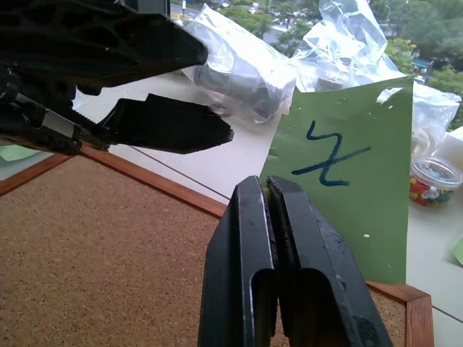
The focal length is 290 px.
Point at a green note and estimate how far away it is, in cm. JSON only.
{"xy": [341, 144], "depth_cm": 11.9}
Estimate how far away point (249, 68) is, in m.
0.403
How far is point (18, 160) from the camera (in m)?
0.301
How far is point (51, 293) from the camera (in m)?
0.200
